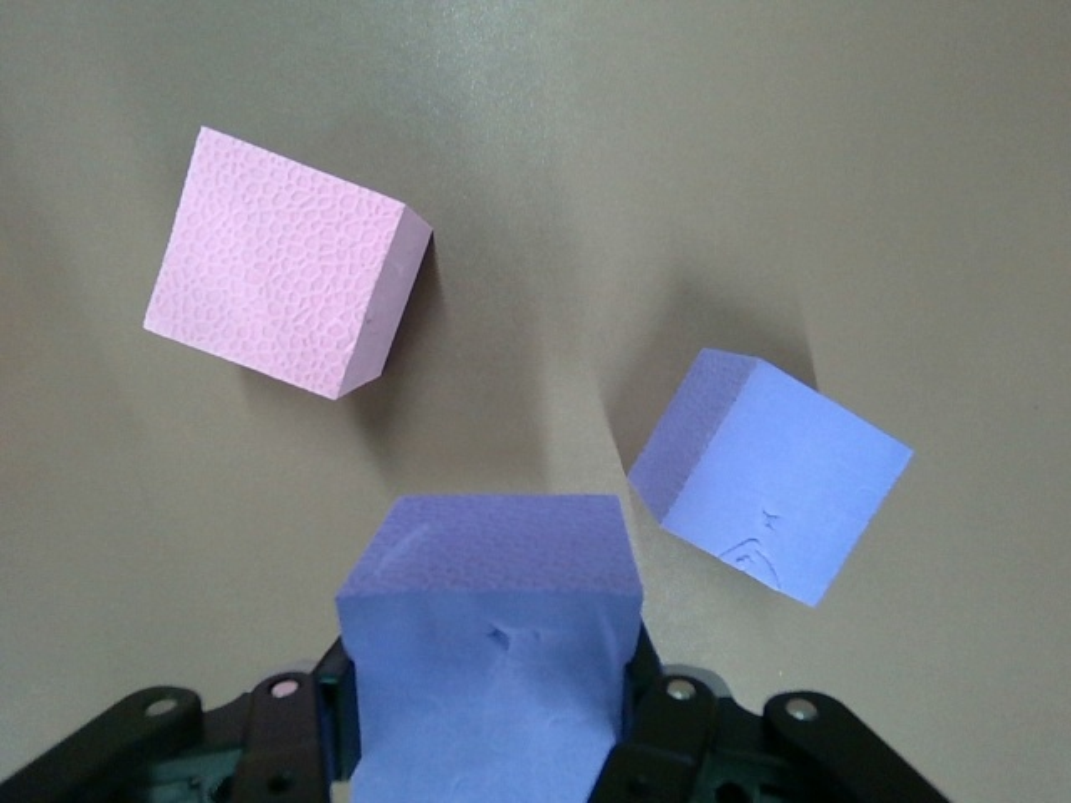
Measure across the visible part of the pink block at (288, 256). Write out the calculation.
Real span ~ 6.0 cm
Edges: (247, 366), (321, 171)
Span in the image = sqrt((321 - 247)**2 + (366 - 171)**2) = 209 px
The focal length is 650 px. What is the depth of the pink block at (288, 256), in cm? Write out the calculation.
Depth = focal length * real span / span in the image = 650 * 6.0 / 209 = 18.7 cm
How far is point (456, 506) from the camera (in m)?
0.16
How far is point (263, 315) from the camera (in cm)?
18.6
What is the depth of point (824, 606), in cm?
27.5
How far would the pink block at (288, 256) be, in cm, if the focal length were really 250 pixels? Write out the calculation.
Depth = focal length * real span / span in the image = 250 * 6.0 / 209 = 7.2 cm
